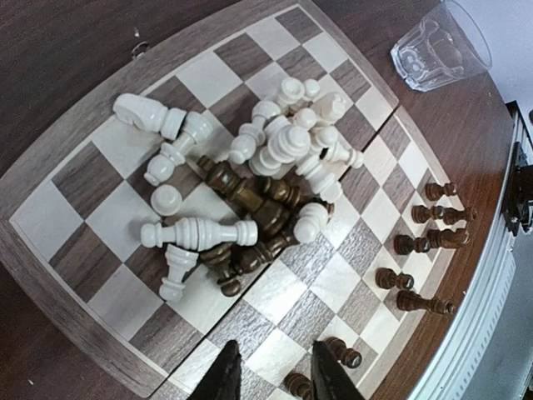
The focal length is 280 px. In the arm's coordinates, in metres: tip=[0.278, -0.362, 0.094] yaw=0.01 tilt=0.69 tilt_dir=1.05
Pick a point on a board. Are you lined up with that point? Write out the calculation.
Board: pixel (77, 224)
Where the gripper would land, going straight down: (236, 318)
Offset right in the picture ≈ -0.087 m
Offset up in the picture ≈ 0.047 m
Picture right, in the arm's axes = (cos(yaw), sin(yaw)) = (cos(0.01), sin(0.01)) = (1.000, 0.010)
Picture up, in the arm's axes = (-sin(yaw), cos(yaw)) = (-0.010, 1.000)
Move = offset right × picture right + offset up × picture up = -0.087 × (1.000, 0.010) + 0.047 × (-0.010, 1.000) = (-0.087, 0.046) m
Target = tip + move = (0.278, -0.362) + (-0.087, 0.046) = (0.191, -0.316) m
Length of the move = √((-0.087)² + 0.046²) = 0.098 m
Lined up (within 0.02 m)? 0.098 ≥ 0.02, so no
